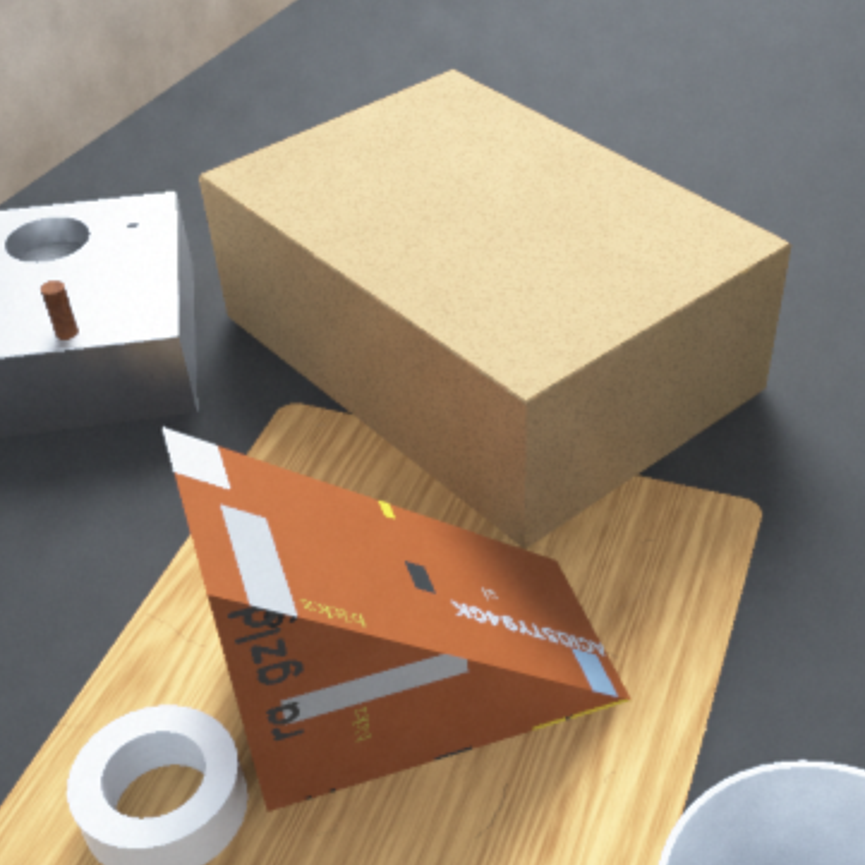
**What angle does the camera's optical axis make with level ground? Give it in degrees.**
41°.

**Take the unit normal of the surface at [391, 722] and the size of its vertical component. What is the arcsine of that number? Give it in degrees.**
0°.

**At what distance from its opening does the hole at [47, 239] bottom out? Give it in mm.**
13 mm.

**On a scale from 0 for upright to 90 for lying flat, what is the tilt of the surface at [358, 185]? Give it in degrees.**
90°.

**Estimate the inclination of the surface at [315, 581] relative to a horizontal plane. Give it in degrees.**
40°.

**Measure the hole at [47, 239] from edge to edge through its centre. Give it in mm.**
37 mm.

